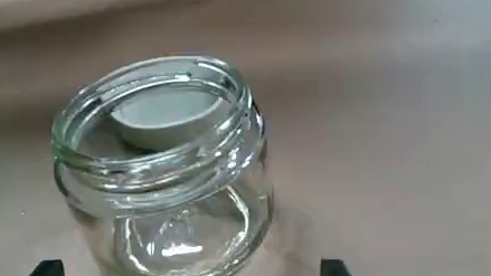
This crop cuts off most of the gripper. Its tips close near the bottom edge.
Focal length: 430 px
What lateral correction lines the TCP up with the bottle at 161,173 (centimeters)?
Left by 1 centimeter.
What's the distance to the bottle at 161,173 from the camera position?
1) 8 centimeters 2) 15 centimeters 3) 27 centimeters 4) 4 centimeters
2)
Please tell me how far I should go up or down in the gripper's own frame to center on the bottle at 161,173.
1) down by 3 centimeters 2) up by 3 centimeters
2)
